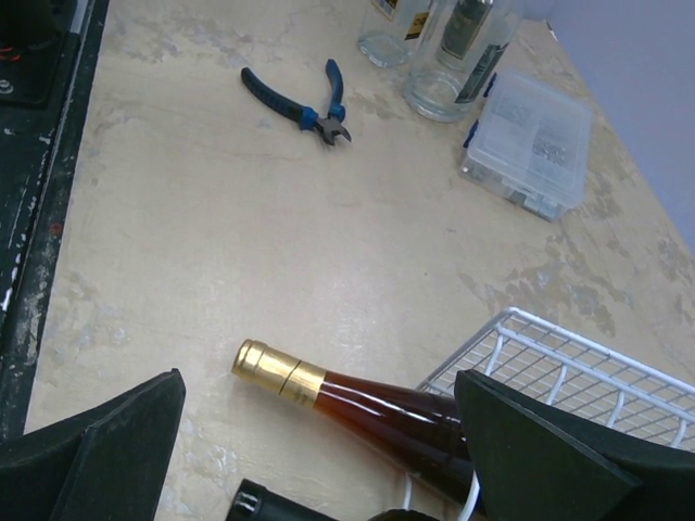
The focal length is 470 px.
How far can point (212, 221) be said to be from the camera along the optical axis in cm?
43.2

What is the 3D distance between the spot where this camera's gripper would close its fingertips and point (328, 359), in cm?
24.8

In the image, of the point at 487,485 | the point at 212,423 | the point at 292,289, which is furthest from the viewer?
the point at 292,289

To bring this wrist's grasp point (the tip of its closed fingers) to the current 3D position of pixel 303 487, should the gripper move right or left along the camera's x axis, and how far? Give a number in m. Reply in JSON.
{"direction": "left", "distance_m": 0.023}

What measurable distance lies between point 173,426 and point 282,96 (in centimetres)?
48.7

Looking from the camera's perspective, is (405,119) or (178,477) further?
(405,119)

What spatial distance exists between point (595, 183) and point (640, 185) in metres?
0.080

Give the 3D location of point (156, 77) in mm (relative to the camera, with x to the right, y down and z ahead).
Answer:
(-214, -205, 517)

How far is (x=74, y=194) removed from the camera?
1.341 feet

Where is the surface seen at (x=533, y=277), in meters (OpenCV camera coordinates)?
(0.195, 0.018, 0.504)

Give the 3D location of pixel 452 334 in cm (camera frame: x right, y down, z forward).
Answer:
(9.5, 6.8, 43.6)

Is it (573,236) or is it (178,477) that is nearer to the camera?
(178,477)

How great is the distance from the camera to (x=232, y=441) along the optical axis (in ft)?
1.094

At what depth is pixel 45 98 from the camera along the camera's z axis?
0.447 meters

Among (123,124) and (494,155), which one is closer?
(123,124)

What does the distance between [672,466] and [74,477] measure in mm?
92

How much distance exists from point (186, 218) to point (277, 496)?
257mm

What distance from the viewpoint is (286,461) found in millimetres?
336

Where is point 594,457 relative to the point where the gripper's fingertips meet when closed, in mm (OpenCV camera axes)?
(48, -7, -70)

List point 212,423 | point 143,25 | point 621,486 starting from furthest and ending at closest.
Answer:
point 143,25, point 212,423, point 621,486

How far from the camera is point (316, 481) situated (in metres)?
0.335

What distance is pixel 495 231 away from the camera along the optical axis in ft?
1.728

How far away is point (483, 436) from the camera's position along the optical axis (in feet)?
0.402

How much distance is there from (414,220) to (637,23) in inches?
19.83

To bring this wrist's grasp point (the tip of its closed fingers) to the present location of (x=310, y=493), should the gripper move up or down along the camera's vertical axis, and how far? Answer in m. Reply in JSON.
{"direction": "down", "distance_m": 0.127}

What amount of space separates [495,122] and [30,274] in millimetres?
507

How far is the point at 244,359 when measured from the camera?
12.70 inches
